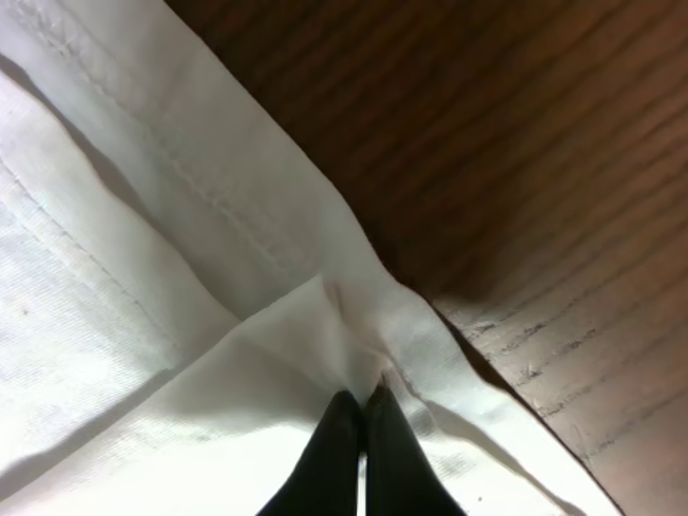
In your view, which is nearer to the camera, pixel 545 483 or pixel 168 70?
pixel 168 70

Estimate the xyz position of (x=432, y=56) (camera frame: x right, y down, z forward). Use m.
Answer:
(0.015, -0.033, 0.075)

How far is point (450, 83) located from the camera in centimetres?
7.6

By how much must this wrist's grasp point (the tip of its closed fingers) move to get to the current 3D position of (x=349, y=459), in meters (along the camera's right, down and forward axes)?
(-0.003, -0.005, -0.028)

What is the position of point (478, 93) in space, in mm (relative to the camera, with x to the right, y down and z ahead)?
(22, -27, 77)

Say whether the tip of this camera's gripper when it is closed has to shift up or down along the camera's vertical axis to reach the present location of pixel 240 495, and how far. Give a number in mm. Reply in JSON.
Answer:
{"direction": "down", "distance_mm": 20}

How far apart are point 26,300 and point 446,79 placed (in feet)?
0.303

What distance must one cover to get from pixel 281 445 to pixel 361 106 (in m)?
0.072

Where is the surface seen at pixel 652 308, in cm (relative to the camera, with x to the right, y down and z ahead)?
(5.9, 1.0, 8.6)

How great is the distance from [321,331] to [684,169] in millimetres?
71

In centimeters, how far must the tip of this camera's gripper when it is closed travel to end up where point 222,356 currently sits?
3.2

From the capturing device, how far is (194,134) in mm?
83

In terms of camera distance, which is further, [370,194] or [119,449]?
[119,449]

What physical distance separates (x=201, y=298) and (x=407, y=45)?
60 mm

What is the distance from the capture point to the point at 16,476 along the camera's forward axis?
11.2 centimetres

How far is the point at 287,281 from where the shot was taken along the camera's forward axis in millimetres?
90

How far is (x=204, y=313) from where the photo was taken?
0.094 metres

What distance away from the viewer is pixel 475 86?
0.076m

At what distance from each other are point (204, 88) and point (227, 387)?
0.192 ft

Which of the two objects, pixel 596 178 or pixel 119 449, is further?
pixel 119 449

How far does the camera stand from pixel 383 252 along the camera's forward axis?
8.7cm

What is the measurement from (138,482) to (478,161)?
0.102 m

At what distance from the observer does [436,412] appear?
3.80 inches

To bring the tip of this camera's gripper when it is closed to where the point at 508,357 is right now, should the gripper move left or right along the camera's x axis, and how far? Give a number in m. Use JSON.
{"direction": "right", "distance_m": 0.029}

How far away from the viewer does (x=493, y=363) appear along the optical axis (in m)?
0.092
